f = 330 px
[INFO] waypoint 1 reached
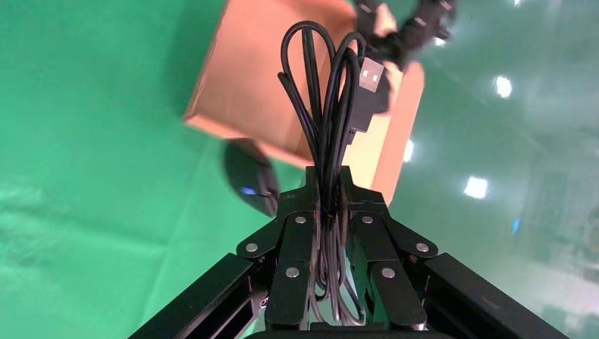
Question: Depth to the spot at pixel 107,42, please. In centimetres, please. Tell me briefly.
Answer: Close to 36.0 cm.

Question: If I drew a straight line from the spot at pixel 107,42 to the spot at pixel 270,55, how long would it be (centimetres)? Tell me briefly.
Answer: 19.2 cm or so.

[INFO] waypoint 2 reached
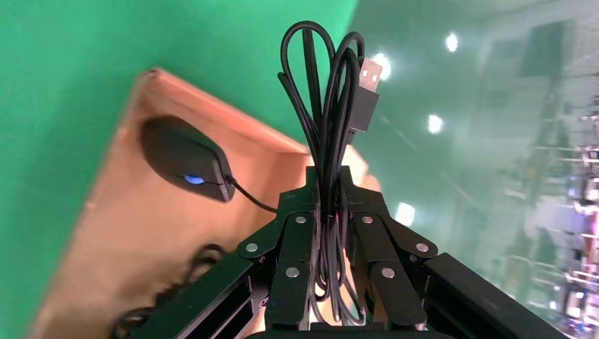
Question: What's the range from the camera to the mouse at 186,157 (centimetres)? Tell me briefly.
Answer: About 27.4 cm.

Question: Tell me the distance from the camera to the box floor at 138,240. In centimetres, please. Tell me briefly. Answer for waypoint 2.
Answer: 29.7 cm, roughly.

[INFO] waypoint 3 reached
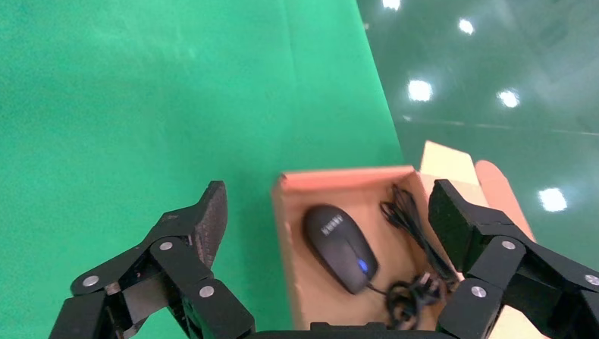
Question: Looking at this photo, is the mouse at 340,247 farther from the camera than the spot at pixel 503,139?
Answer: No

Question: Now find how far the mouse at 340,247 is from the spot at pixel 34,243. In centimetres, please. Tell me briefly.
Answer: It's about 27.6 cm.

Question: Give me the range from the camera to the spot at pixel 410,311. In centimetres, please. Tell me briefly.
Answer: The depth is 34.6 cm.

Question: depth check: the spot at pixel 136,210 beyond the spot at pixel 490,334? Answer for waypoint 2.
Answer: Yes

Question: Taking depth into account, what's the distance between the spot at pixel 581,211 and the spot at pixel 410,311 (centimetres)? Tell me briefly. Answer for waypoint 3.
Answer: roughly 42.4 cm

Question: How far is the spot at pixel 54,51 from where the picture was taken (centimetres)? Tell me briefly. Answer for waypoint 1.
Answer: Estimated at 33.8 cm.

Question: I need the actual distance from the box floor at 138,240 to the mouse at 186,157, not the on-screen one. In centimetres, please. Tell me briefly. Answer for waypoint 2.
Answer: About 9.2 cm.

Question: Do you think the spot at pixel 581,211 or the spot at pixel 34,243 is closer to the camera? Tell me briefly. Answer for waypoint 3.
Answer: It looks like the spot at pixel 34,243 is nearer.

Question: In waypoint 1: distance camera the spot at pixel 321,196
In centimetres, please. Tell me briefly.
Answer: 14.4 cm.

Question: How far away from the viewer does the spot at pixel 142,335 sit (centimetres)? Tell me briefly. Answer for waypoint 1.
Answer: About 7.1 cm.

